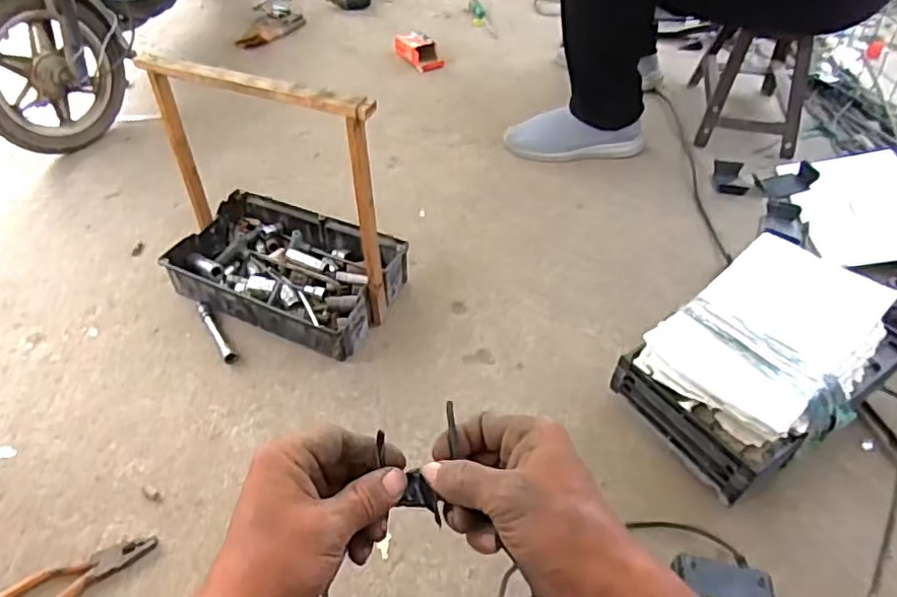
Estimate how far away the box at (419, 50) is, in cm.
154.8
